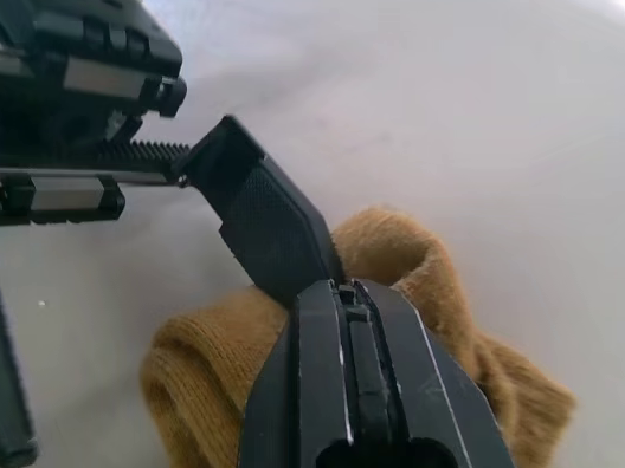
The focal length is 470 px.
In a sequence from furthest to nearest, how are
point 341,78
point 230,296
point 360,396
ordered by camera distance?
point 341,78 → point 230,296 → point 360,396

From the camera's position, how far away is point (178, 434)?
9.7cm

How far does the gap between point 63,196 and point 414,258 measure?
0.098 meters

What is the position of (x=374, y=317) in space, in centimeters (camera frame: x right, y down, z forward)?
(1.0, 1.3, 7.5)

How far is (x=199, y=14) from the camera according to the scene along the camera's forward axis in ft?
0.858

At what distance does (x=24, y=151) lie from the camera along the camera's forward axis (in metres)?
0.119

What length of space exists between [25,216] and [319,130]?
0.120 metres

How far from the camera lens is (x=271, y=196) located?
13.2cm

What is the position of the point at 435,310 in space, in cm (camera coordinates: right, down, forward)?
(2.7, 1.7, 10.5)

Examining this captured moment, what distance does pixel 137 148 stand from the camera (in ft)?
0.480

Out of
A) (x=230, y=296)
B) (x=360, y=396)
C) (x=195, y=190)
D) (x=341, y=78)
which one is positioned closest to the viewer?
(x=360, y=396)

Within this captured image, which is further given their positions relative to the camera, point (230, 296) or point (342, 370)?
point (230, 296)

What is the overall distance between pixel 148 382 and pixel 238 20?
0.217m

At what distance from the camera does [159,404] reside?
3.95 inches

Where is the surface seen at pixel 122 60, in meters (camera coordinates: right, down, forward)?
(-0.048, -0.044, 0.116)

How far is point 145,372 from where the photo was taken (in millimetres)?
102

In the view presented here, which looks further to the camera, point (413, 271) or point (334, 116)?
point (334, 116)

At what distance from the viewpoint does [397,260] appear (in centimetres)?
12.2

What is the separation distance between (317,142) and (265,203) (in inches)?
2.88

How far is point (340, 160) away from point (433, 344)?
13.1 cm

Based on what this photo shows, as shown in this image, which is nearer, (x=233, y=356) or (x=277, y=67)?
(x=233, y=356)

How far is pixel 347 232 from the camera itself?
0.415 ft
